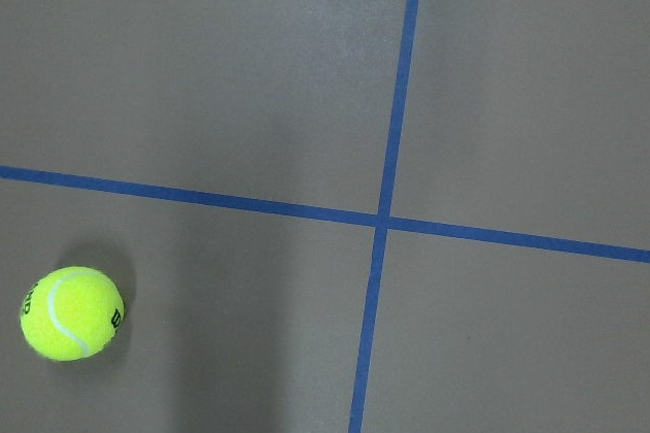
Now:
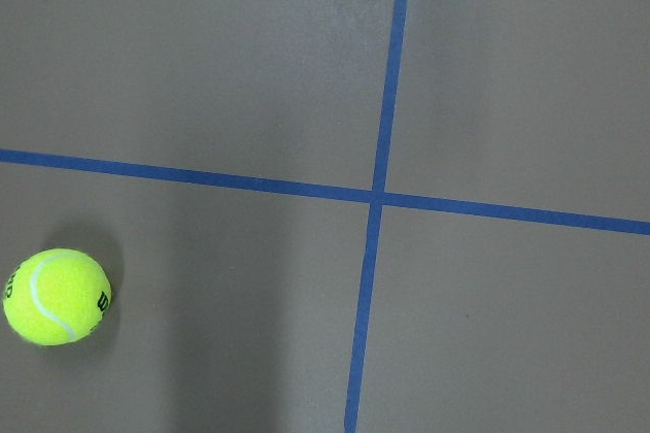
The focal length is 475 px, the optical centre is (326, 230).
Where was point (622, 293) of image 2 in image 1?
[617, 317]
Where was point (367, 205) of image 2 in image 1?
[372, 229]
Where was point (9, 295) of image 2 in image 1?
[27, 311]
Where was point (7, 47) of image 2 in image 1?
[29, 71]
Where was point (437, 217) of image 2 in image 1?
[439, 241]
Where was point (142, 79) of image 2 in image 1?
[158, 104]
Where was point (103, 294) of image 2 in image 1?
[117, 311]
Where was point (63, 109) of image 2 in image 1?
[81, 131]
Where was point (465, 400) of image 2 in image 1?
[464, 419]
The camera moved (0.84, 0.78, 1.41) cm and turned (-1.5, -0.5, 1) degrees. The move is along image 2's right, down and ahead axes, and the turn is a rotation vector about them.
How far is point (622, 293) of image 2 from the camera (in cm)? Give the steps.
Match in image 1: (617, 317)
Lens distortion: small
Without the rotation = (617, 317) rotated by (1.5, 0.5, -1) degrees = (623, 300)
Parallax in y = 300 − 293 = 7 px, too small to triangulate
Depth by eye ≈ 37.3 cm
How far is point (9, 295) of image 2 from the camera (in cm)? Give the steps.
Match in image 1: (27, 311)
Lens distortion: small
Without the rotation = (27, 311) rotated by (1.5, 0.5, -1) degrees = (35, 303)
Parallax in x = 35 − 9 = 26 px
Pixels from centre = 35 − 326 = -291 px
Depth = (focal length × move right − pixels from centre × move ahead) / parallax = (475 × 0.84 − (-291) × 1.41) / 26 = (399 − (-410.31)) / 26 = 809.31 / 26 = 31.1 cm
